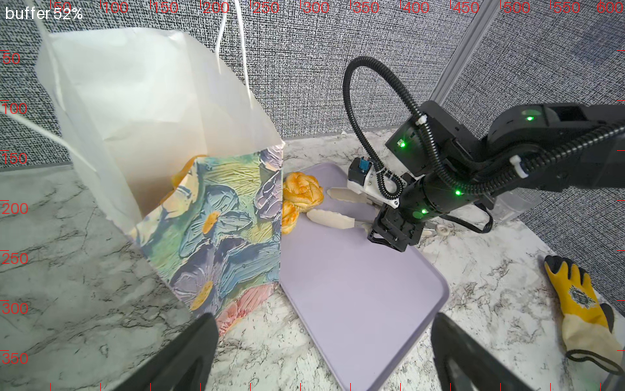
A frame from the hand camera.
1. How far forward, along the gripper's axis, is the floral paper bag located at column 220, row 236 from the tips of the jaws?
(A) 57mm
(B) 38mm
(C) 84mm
(C) 84mm
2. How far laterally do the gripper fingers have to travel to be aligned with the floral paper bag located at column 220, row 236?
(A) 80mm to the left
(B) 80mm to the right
(A) 80mm to the left
